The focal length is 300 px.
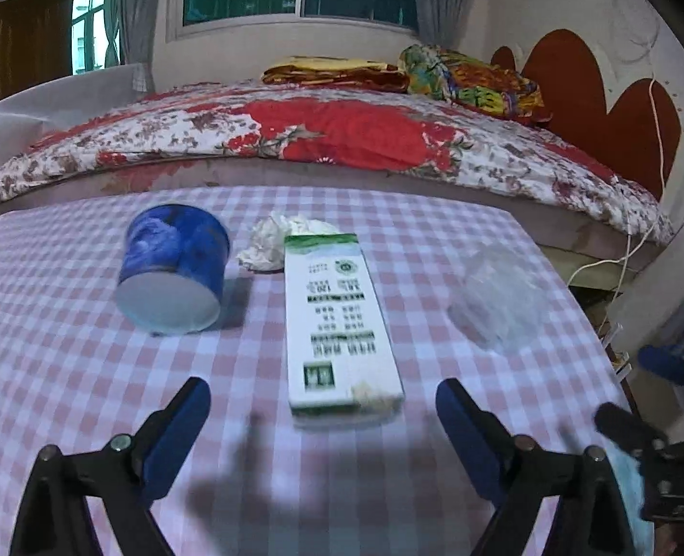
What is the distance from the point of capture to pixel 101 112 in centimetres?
82.0

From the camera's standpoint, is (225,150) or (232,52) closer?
(225,150)

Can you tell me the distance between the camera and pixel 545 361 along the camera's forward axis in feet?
0.604

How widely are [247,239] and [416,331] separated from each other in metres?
0.174

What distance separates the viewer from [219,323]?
19.1 centimetres

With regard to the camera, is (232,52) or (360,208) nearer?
(360,208)

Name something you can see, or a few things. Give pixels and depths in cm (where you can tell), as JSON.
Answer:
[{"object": "bench", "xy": [64, 355]}, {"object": "crumpled tissue", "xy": [275, 240], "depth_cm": 21.2}, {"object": "green-and-white carton", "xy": [336, 317], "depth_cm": 15.6}, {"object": "blue cup", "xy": [172, 269], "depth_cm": 13.7}, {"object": "bed", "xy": [329, 128], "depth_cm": 37.2}]

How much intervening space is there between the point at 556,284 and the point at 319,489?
0.980 ft

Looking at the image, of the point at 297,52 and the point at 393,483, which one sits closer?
the point at 393,483

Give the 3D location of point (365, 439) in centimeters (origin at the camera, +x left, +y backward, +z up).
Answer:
(-1.4, -14.1, -8.6)

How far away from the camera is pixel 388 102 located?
567mm

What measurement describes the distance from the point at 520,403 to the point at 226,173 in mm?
419

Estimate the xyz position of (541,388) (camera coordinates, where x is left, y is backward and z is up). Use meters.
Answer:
(-0.146, -0.166, -0.075)

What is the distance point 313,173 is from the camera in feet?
1.236

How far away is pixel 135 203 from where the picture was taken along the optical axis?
31.8 cm

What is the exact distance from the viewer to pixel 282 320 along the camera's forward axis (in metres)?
0.199

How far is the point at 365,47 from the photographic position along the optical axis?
144.6 cm

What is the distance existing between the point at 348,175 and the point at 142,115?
39.9 cm
